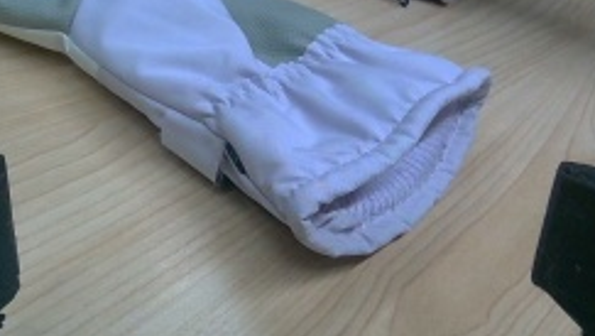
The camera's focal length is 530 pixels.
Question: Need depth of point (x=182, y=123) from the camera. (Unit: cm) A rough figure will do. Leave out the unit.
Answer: 18

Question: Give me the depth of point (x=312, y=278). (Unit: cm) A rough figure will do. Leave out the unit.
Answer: 16

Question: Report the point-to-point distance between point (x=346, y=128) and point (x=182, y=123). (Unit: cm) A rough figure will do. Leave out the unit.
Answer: 5

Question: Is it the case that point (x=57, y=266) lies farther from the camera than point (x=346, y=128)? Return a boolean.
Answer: False

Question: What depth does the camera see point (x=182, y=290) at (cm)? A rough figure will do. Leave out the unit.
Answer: 15

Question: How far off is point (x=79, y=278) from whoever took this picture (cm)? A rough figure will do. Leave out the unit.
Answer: 14

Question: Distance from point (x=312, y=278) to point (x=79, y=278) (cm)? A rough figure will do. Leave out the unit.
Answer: 7

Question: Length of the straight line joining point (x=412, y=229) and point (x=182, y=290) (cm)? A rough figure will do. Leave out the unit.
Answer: 8

